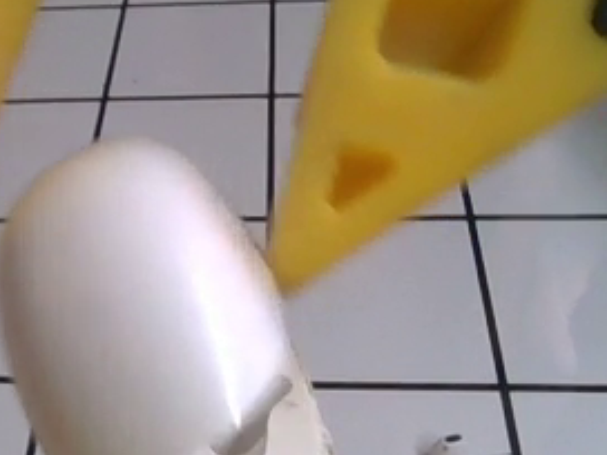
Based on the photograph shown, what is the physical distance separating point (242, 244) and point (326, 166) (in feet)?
0.04

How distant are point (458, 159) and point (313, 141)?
12 millimetres

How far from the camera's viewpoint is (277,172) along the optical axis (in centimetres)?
47.9

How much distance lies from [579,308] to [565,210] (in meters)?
0.06

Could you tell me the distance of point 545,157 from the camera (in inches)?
19.23

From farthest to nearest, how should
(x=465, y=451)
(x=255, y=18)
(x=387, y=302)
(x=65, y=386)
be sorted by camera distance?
(x=255, y=18), (x=387, y=302), (x=465, y=451), (x=65, y=386)

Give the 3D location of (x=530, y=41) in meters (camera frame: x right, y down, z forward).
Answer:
(0.018, -0.015, 0.073)

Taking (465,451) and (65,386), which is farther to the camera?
(465,451)

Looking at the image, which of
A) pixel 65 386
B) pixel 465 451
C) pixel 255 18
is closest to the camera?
pixel 65 386

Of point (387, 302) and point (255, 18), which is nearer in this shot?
point (387, 302)

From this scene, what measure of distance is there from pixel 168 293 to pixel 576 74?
1.48 inches

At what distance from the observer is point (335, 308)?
0.42 m

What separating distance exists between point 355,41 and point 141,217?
2.3 centimetres

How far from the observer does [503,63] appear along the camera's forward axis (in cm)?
7.4

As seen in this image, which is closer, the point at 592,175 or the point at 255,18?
the point at 592,175

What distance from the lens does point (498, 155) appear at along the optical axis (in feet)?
0.25

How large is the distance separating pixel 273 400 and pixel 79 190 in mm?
21

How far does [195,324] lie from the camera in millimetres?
61

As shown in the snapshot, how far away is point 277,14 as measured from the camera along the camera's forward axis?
580mm

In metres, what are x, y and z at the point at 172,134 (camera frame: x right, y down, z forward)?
(-0.075, -0.053, 0.501)

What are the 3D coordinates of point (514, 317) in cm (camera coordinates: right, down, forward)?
(9.4, 4.1, 41.6)

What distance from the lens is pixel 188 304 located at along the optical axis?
0.201 ft

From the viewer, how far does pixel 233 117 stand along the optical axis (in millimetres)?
511
